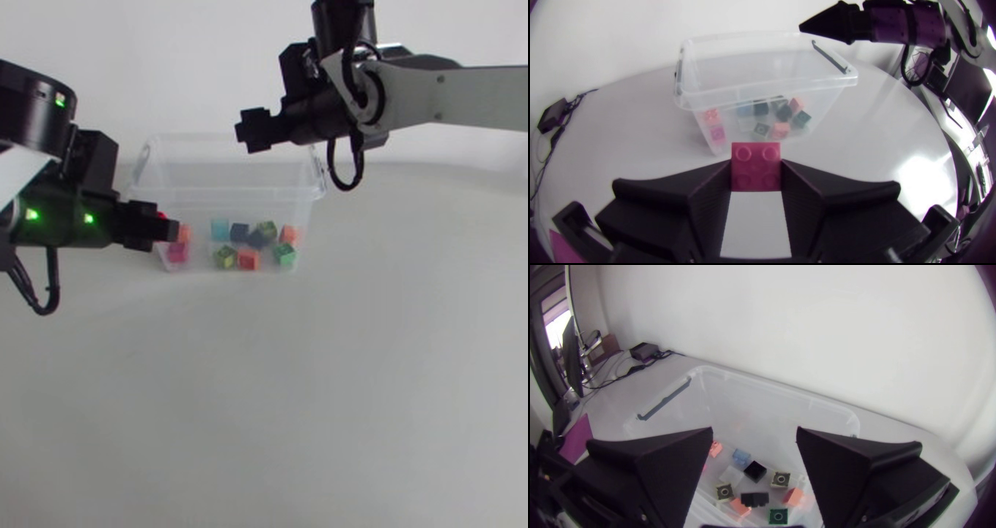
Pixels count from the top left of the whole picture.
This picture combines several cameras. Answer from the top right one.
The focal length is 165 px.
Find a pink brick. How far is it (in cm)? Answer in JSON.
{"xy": [757, 155], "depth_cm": 10.2}
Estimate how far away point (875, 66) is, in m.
0.701
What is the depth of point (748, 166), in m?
0.100
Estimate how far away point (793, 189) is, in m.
0.076
